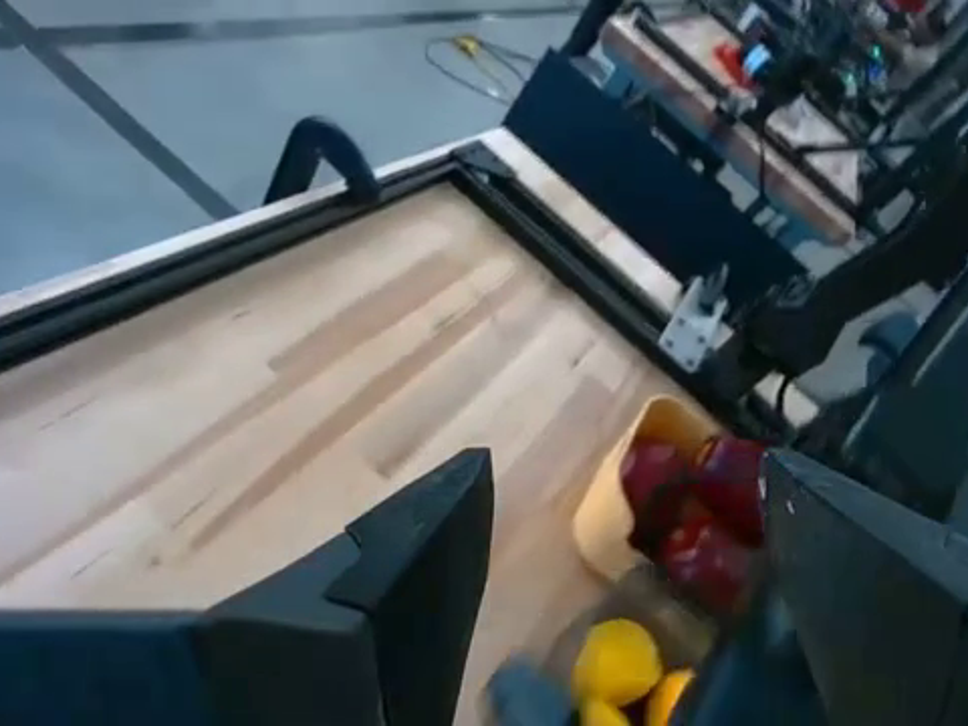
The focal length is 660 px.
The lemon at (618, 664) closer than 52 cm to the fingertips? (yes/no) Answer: yes
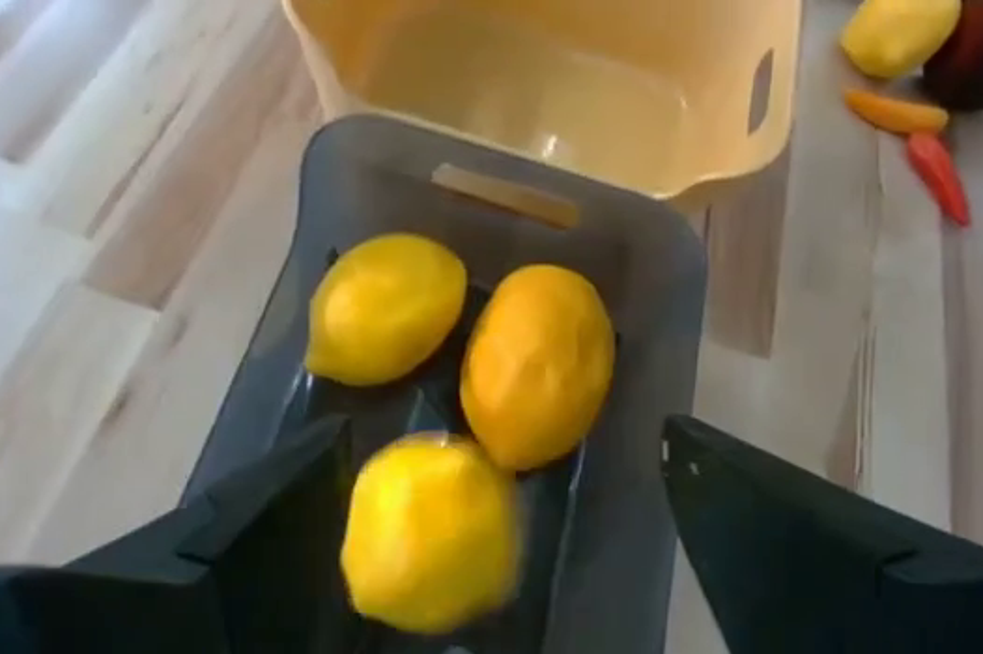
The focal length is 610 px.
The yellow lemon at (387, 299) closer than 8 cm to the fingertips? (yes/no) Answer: no
